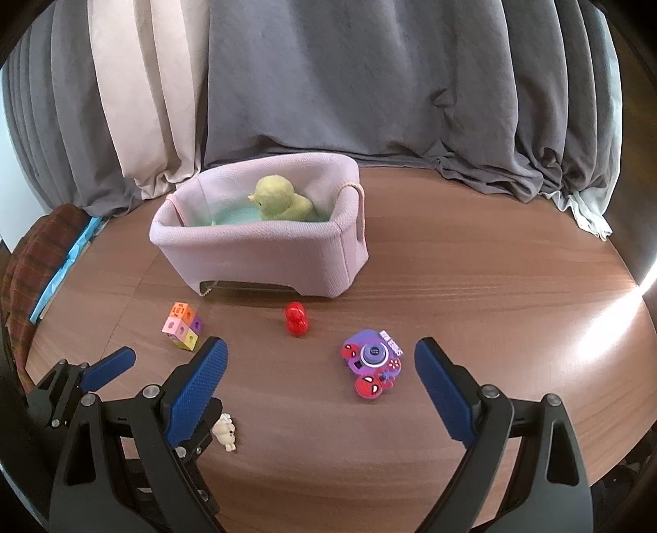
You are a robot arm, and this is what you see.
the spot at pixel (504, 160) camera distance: 0.329 metres
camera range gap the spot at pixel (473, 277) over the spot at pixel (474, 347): 0.061 metres
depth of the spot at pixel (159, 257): 0.378 metres
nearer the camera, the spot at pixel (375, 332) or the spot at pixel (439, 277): The spot at pixel (375, 332)
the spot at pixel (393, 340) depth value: 0.235 metres
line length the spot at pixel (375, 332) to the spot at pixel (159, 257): 0.376 metres
